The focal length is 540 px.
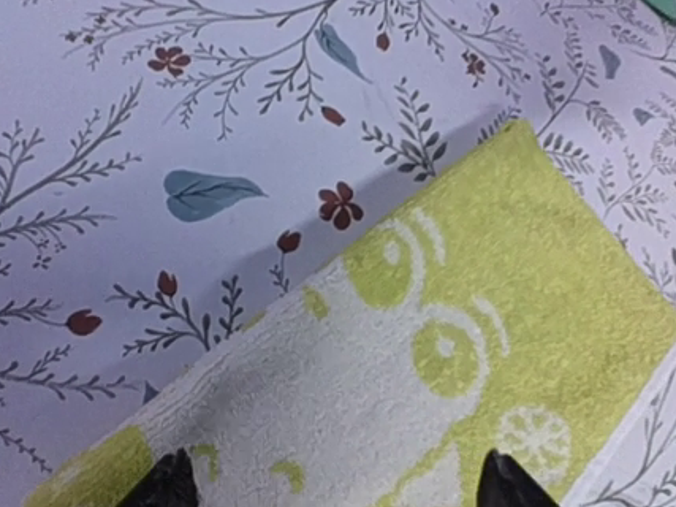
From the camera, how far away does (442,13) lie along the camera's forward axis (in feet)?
0.791

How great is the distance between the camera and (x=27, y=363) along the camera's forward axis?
5.26 inches

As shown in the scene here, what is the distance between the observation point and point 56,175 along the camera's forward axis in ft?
0.501

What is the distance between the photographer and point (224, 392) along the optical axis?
14.0 centimetres

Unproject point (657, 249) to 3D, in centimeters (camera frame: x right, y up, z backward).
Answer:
(16.4, -0.1, -24.4)

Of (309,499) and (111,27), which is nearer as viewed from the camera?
(309,499)

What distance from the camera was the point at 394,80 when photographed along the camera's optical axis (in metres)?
0.214

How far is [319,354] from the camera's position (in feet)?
0.501

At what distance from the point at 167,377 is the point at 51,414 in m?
0.035

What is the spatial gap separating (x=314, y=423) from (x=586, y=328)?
0.113m

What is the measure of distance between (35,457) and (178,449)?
4.2 centimetres

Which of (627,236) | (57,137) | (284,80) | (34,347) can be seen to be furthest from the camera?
(627,236)

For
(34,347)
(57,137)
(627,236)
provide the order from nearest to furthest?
(34,347), (57,137), (627,236)

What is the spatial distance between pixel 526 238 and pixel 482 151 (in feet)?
0.122

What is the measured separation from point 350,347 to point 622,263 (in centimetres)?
12.7

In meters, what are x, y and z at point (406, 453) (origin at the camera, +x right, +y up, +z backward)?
(0.020, -0.059, -0.151)

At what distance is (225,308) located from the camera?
0.526 ft

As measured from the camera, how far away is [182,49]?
18.3 centimetres

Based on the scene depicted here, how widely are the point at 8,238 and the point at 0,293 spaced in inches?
0.68

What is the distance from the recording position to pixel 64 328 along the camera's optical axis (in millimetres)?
141

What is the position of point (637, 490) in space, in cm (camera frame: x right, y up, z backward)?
(12.7, -10.4, -19.3)

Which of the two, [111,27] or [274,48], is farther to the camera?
[274,48]

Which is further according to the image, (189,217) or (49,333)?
(189,217)
